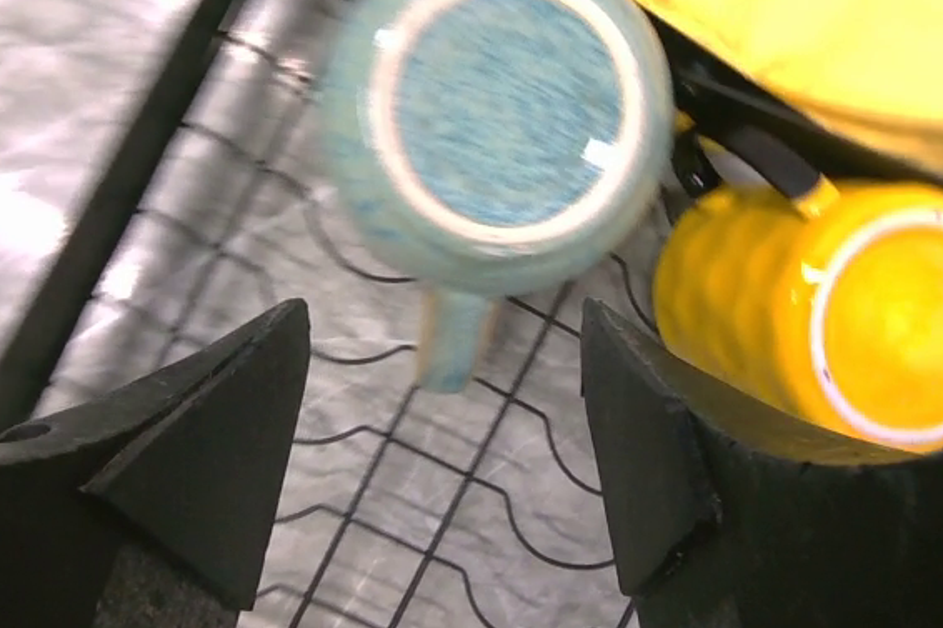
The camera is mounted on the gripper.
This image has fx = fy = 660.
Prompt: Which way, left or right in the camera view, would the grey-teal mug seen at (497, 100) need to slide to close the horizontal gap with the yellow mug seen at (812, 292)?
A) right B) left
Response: A

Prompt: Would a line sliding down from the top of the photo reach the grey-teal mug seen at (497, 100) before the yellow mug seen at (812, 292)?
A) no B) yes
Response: B

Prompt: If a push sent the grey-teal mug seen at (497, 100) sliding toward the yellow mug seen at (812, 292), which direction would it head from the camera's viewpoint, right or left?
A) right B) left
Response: A

